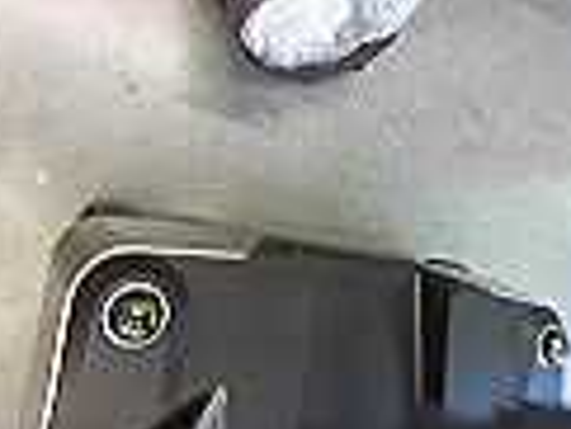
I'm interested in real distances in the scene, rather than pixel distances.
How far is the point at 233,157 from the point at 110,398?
16.45 inches

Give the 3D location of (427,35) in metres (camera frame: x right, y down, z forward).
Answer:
(0.280, -0.355, 0.850)

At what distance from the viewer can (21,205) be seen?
1.927ft

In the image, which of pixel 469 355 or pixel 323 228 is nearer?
pixel 469 355

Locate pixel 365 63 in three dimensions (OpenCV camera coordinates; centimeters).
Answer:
(12.4, -23.4, 66.5)

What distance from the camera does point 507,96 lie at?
959 mm

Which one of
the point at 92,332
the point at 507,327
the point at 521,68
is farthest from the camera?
the point at 521,68

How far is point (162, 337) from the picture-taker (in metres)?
0.382

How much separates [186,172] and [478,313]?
18.18 inches

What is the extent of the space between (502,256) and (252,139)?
2.156 feet

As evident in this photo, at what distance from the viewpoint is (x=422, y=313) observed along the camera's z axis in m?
0.560

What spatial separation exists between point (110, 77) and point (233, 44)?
19.6 cm

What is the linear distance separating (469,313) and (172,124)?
49.8 cm

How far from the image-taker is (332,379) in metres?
0.494

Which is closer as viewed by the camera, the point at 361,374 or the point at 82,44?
the point at 361,374

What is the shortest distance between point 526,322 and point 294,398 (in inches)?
13.92

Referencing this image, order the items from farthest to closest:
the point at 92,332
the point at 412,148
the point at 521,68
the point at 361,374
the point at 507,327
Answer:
the point at 521,68 → the point at 412,148 → the point at 507,327 → the point at 361,374 → the point at 92,332

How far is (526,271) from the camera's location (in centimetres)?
102.3

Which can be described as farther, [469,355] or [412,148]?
[412,148]

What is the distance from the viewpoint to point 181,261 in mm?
395

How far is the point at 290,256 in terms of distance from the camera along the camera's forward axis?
0.468 metres

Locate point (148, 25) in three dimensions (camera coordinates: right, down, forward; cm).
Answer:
(-20.4, -28.1, 63.7)

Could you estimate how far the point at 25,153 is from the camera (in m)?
0.585
